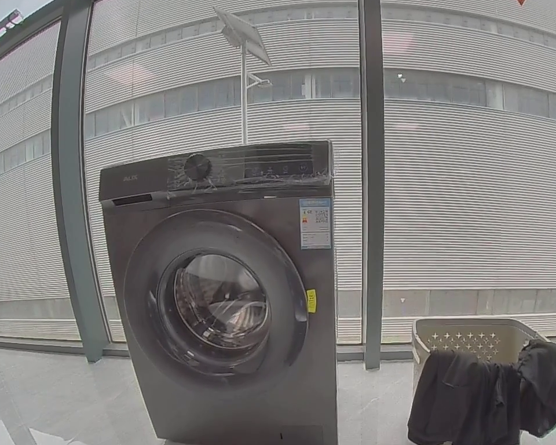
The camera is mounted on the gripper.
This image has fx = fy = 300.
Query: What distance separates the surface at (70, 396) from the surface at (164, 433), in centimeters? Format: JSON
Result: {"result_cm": 66.8}
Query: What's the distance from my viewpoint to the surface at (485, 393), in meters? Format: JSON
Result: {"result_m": 0.499}
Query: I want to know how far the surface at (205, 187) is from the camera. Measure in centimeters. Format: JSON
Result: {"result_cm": 68.2}
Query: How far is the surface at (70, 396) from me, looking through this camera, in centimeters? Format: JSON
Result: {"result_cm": 108.2}
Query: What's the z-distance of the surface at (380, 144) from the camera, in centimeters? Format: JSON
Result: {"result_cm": 109.7}
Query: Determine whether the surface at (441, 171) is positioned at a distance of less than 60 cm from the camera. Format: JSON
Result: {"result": false}
